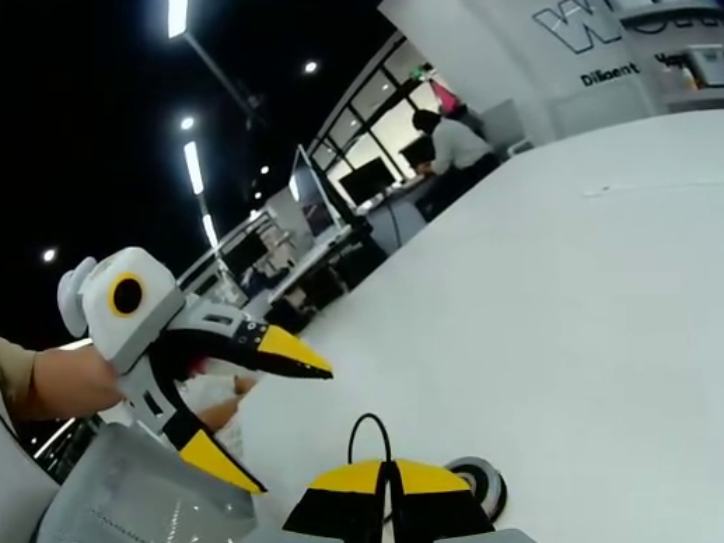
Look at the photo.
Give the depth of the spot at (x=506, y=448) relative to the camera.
136 millimetres
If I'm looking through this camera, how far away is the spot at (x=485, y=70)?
1749 millimetres
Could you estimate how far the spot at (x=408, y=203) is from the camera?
2173 millimetres
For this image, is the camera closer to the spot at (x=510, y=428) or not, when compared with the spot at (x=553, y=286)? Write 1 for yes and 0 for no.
1
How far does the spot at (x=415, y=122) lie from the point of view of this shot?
1989 millimetres
